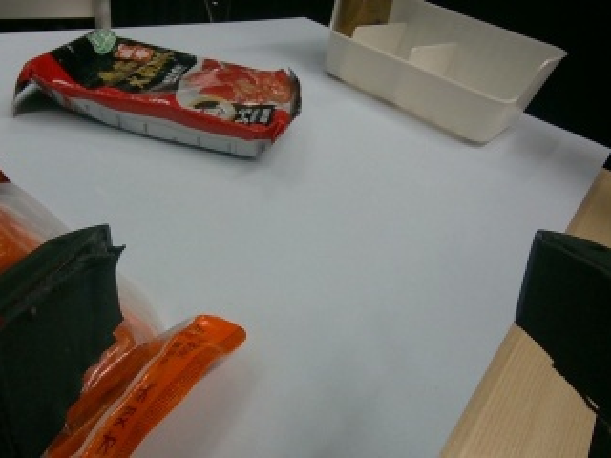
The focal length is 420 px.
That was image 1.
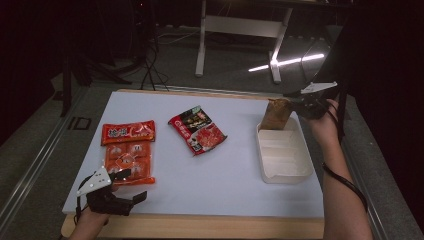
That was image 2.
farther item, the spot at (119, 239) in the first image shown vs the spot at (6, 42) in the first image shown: The spot at (6, 42) in the first image shown
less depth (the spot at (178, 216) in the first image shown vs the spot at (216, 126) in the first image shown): The spot at (178, 216) in the first image shown
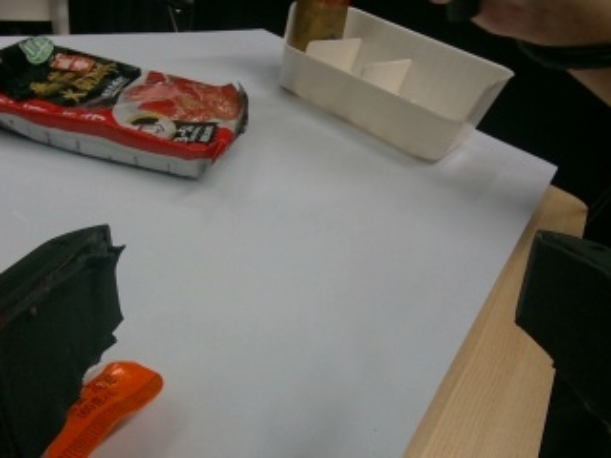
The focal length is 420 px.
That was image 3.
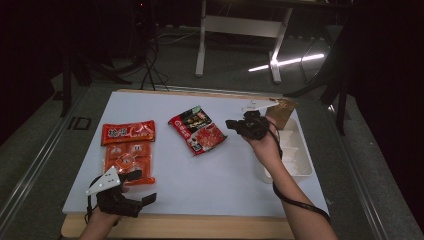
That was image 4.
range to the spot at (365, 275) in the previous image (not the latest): 266 millimetres
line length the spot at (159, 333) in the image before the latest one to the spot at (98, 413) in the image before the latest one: 59 millimetres
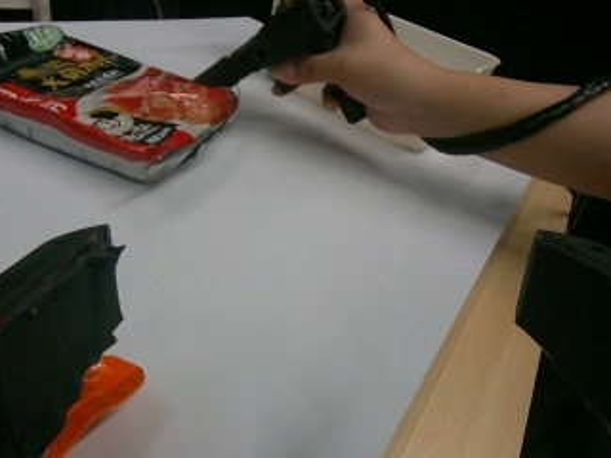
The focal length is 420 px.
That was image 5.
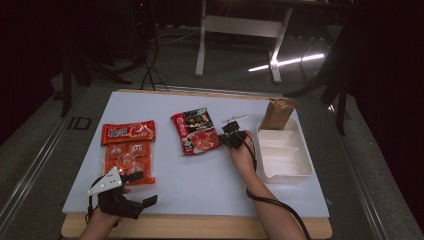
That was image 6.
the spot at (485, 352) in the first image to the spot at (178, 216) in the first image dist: 185 millimetres
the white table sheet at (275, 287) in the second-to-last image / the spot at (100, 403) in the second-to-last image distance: 113 millimetres
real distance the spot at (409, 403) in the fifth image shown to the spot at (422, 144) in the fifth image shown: 294 millimetres
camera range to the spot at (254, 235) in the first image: 246 millimetres
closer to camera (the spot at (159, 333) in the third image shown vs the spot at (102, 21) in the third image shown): The spot at (159, 333) in the third image shown
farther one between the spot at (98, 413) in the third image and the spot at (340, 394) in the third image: The spot at (340, 394) in the third image
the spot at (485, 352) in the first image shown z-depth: 223 millimetres
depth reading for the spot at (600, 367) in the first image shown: 72 millimetres
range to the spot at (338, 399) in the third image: 190 millimetres
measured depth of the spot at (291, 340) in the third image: 208 millimetres
